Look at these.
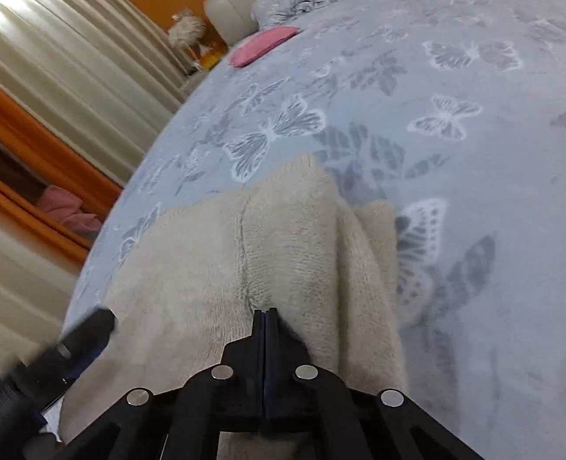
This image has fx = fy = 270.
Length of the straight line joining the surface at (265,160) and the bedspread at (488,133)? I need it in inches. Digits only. 8.7
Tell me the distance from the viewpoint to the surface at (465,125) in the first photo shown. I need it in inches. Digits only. 6.6
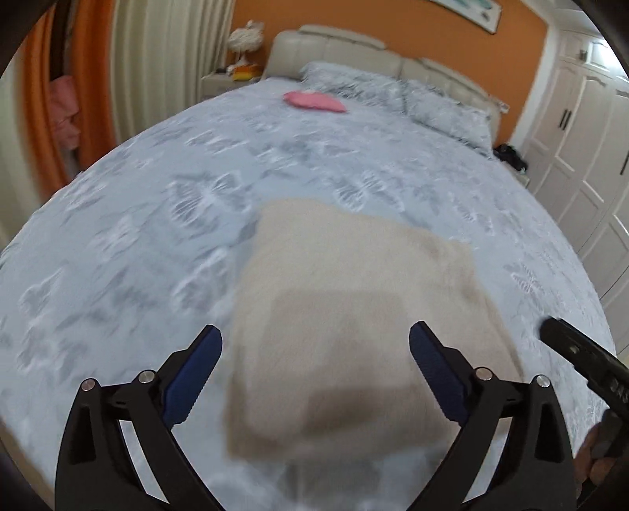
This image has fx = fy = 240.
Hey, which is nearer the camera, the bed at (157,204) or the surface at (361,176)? bed at (157,204)
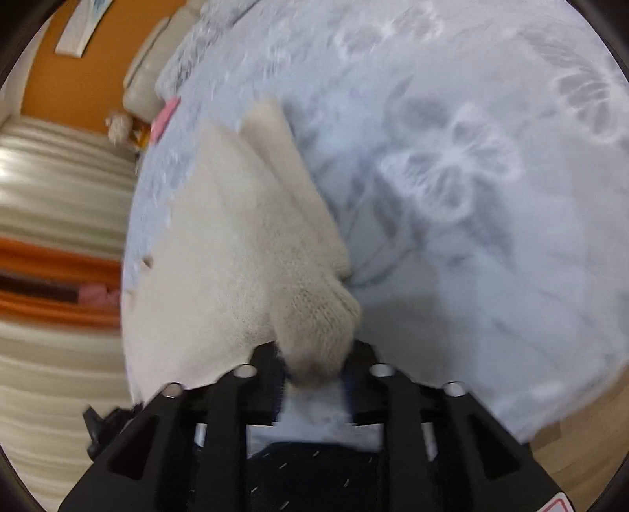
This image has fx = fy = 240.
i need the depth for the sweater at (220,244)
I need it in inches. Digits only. 8.2
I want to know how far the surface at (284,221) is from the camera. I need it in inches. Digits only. 4.9
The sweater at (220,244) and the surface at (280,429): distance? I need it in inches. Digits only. 6.4
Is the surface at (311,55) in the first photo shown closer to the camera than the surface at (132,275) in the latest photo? Yes.
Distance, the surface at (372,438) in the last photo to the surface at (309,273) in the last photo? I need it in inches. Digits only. 3.8
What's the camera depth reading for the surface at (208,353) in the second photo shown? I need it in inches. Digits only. 3.7
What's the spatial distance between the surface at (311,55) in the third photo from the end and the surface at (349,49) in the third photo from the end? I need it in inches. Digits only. 3.8
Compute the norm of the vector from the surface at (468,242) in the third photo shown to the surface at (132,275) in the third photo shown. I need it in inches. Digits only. 30.0
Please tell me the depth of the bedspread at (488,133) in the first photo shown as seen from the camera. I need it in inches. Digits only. 5.9
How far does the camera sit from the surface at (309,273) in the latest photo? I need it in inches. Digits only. 4.3
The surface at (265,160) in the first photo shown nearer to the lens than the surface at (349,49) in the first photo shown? Yes.
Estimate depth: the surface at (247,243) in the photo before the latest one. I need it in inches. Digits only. 10.3
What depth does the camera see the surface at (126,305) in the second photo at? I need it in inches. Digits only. 6.9
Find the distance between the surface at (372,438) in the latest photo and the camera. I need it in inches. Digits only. 4.1
